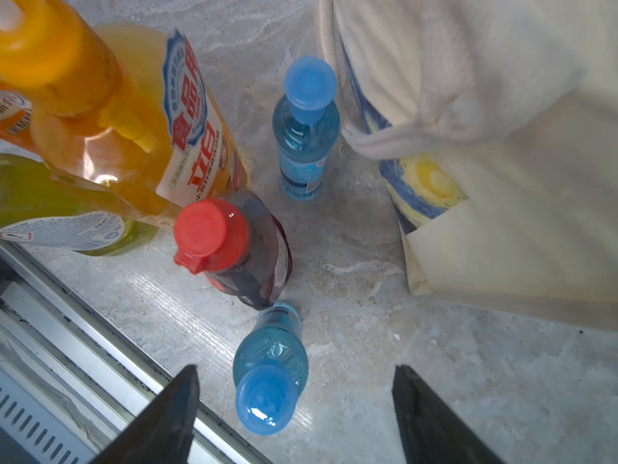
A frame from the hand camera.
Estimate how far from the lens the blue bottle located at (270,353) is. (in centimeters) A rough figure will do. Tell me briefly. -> The blue bottle located at (270,353) is at a depth of 16 centimeters.
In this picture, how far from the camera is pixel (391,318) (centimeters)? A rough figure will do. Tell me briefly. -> In this image, the depth of pixel (391,318) is roughly 31 centimeters.
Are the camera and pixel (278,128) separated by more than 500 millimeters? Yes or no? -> No
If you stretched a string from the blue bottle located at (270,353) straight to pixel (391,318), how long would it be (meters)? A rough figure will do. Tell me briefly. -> distance from the blue bottle located at (270,353) to pixel (391,318) is roughly 0.19 meters
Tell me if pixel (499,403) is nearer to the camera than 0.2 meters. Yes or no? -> No
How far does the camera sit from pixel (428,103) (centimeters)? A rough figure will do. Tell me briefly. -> The distance from the camera to pixel (428,103) is 8 centimeters.
